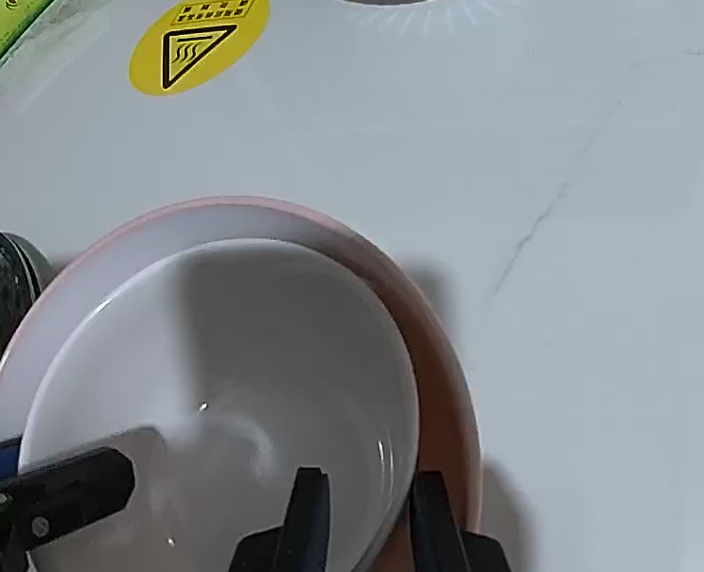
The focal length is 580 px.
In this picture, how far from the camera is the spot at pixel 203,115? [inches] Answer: The depth is 12 in.
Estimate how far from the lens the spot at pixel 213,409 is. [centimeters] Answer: Roughly 16 cm from the viewpoint.
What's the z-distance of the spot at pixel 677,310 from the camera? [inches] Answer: 7 in, roughly.
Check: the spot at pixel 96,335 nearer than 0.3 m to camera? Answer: Yep
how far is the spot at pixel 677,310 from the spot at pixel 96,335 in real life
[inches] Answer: Estimated: 8 in.
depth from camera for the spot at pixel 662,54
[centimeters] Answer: Somewhere near 24 cm.
